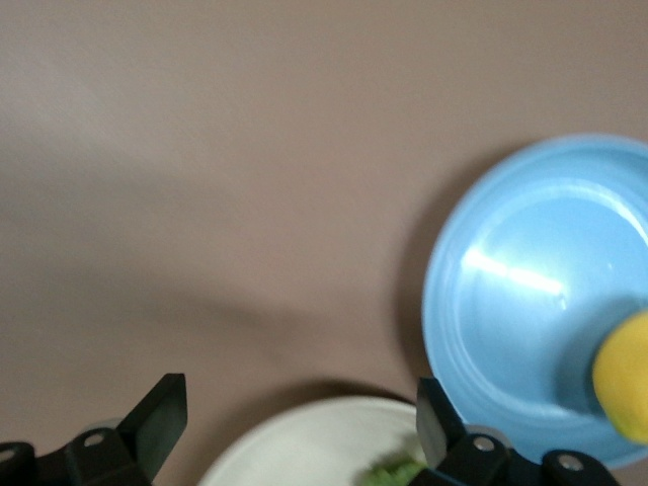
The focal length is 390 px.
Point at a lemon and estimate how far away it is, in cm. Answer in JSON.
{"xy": [626, 376], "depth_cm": 21.2}
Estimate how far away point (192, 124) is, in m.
0.226
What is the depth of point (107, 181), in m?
0.224
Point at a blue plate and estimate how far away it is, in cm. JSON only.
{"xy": [517, 294], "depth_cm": 24.3}
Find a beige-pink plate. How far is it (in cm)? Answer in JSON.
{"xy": [304, 446], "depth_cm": 23.2}
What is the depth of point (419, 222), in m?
0.241
